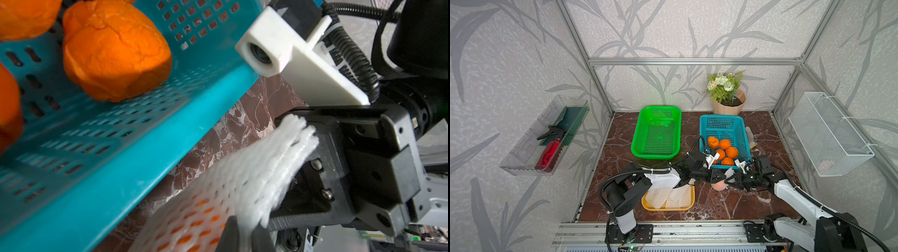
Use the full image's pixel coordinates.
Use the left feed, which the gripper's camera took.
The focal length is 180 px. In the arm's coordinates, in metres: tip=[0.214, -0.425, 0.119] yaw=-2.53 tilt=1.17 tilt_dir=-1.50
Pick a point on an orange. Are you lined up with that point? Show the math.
Orange: at (183, 241)
Spot straight below the gripper: (150, 220)
Gap right in the image ≈ -0.025 m (measured parallel to the ground, though from here the point appears right of the landing spot)
Gap up in the image ≈ -0.006 m
Image right, in the arm's axes = (cos(yaw), sin(yaw)) = (cos(-2.53), sin(-2.53)) = (-0.819, -0.574)
Image up, in the arm's axes = (-sin(yaw), cos(yaw)) = (0.574, -0.819)
Move = gap right × image right + gap up × image up = -0.025 × (-0.819, -0.574) + (-0.006) × (0.574, -0.819) = (0.017, 0.019) m
Goal = tip + move = (0.214, -0.425) + (0.017, 0.019) = (0.231, -0.406) m
Distance to move = √(0.017² + 0.019²) = 0.025 m
Lined up (within 0.02 m)? 0.025 ≥ 0.02, so no
